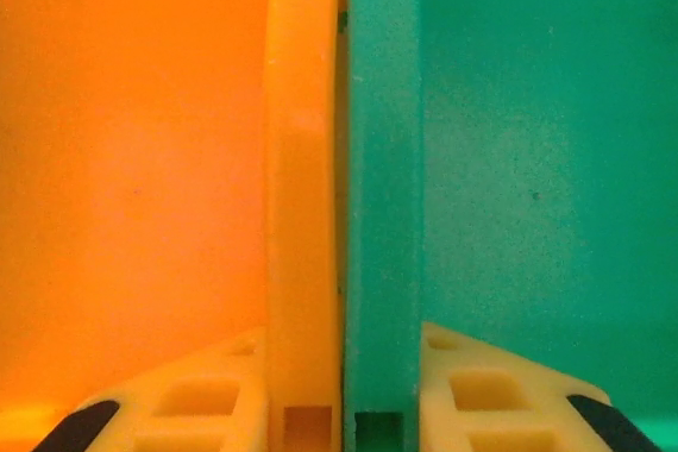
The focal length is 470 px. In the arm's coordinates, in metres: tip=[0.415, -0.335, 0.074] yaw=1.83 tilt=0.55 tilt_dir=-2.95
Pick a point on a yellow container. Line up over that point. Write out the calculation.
Yellow container: pixel (301, 182)
Going straight down, the gripper lands at: (339, 348)
Error right in the image ≈ -0.006 m
Error up in the image ≈ 0.031 m
Image right, in the arm's axes = (cos(yaw), sin(yaw)) = (cos(1.83), sin(1.83)) = (-0.256, 0.967)
Image up, in the arm's axes = (-sin(yaw), cos(yaw)) = (-0.967, -0.256)
Move = error right × image right + error up × image up = -0.006 × (-0.256, 0.967) + 0.031 × (-0.967, -0.256) = (-0.028, -0.014) m
Target = tip + move = (0.415, -0.335) + (-0.028, -0.014) = (0.387, -0.349) m
Length of the move = √((-0.028)² + (-0.014)²) = 0.031 m
Lined up to begin with (within 0.02 m)? 0.031 ≥ 0.02, so no
